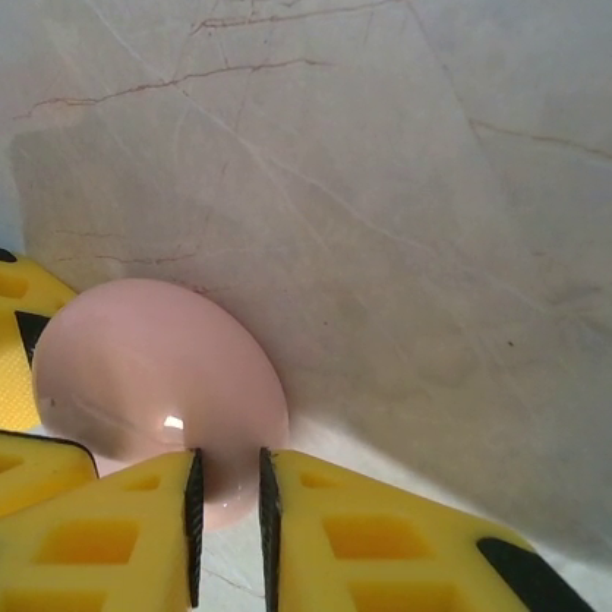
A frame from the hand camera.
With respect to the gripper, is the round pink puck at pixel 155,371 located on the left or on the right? left
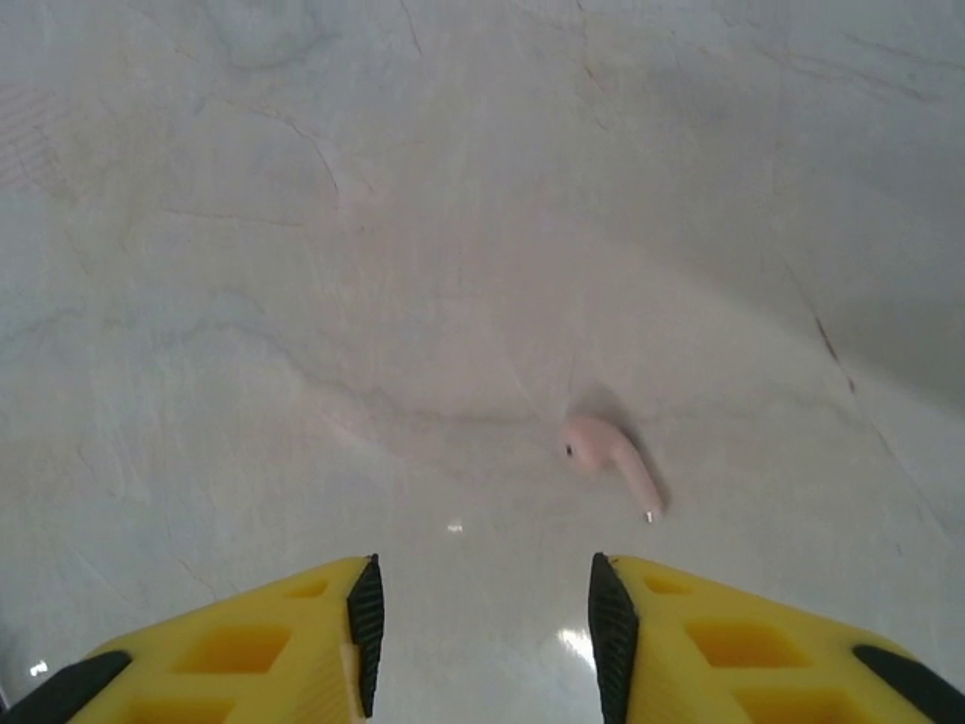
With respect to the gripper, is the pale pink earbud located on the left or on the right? right
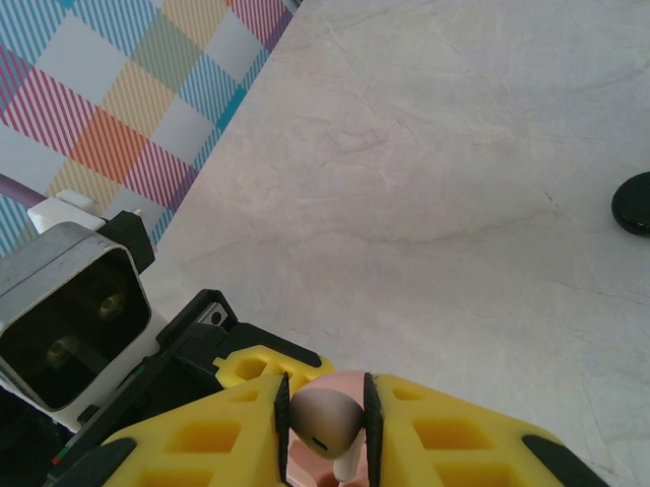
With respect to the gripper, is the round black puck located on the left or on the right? right
